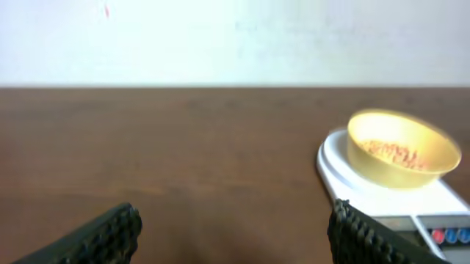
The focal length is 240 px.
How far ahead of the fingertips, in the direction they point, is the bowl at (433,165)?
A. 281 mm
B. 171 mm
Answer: B. 171 mm
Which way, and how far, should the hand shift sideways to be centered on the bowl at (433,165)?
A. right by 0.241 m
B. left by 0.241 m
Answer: A. right by 0.241 m
